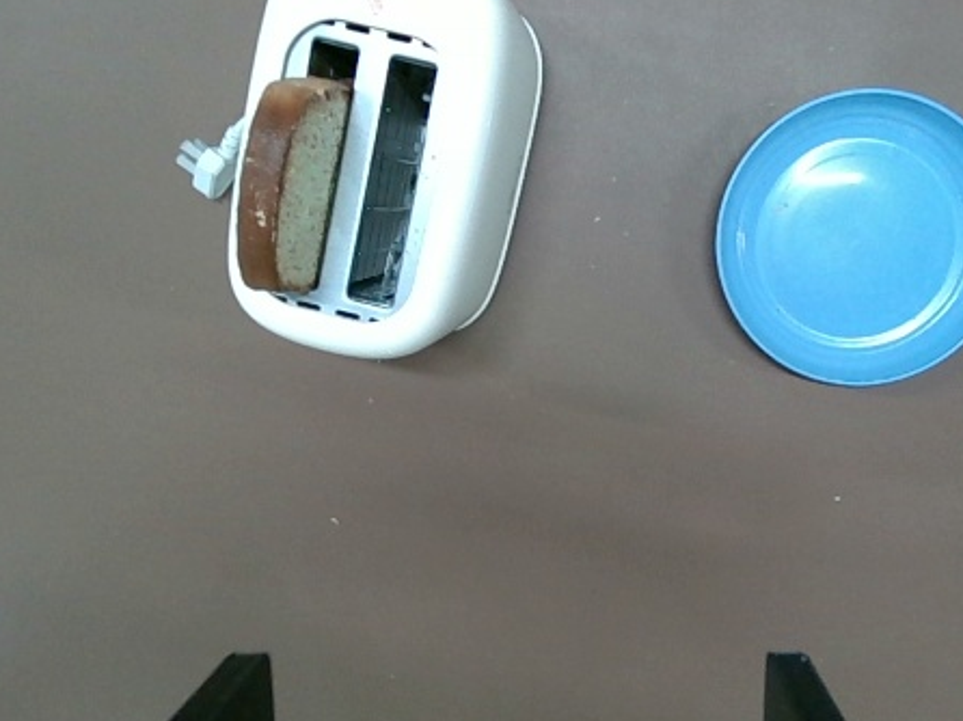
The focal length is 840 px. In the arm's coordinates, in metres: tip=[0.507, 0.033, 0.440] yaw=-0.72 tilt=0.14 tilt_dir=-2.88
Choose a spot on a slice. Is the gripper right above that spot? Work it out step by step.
Slice: at (296, 134)
Spot straight below the gripper: (607, 316)
Gap right in the image ≈ -0.130 m
Gap up in the image ≈ 0.119 m
Image right, in the arm's axes = (cos(yaw), sin(yaw)) = (cos(-0.72), sin(-0.72)) = (0.752, -0.659)
Image up, in the arm's axes = (-sin(yaw), cos(yaw)) = (0.659, 0.752)
Move = gap right × image right + gap up × image up = -0.130 × (0.752, -0.659) + 0.119 × (0.659, 0.752) = (-0.019, 0.175) m
Target = tip + move = (0.507, 0.033) + (-0.019, 0.175) = (0.488, 0.208) m
Length of the move = √((-0.019)² + 0.175²) = 0.176 m
Lined up (within 0.02 m)? 0.176 ≥ 0.02, so no
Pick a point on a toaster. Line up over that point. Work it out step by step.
Toaster: at (383, 9)
Spot straight below the gripper: (607, 316)
Gap right in the image ≈ -0.104 m
Gap up in the image ≈ 0.182 m
Image right, in the arm's axes = (cos(yaw), sin(yaw)) = (cos(-0.72), sin(-0.72)) = (0.752, -0.659)
Image up, in the arm's axes = (-sin(yaw), cos(yaw)) = (0.659, 0.752)
Move = gap right × image right + gap up × image up = -0.104 × (0.752, -0.659) + 0.182 × (0.659, 0.752) = (0.042, 0.205) m
Target = tip + move = (0.507, 0.033) + (0.042, 0.205) = (0.549, 0.238) m
Length of the move = √(0.042² + 0.205²) = 0.209 m
Lined up before moving (within 0.02 m)? 0.209 ≥ 0.02, so no
